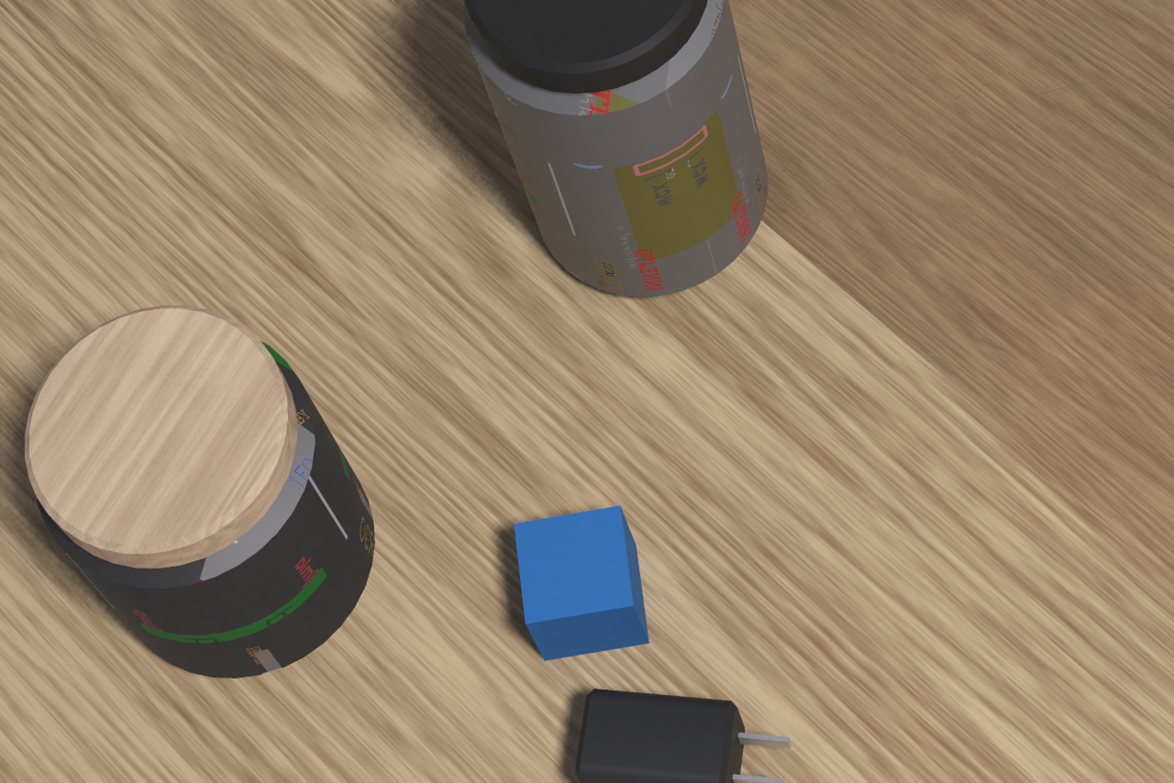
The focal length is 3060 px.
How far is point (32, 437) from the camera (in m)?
0.87
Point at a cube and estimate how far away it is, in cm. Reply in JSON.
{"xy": [581, 583], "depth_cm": 90.1}
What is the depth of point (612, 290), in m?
0.97
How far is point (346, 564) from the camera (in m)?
0.92
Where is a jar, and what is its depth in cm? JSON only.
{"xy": [199, 490], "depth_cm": 85.5}
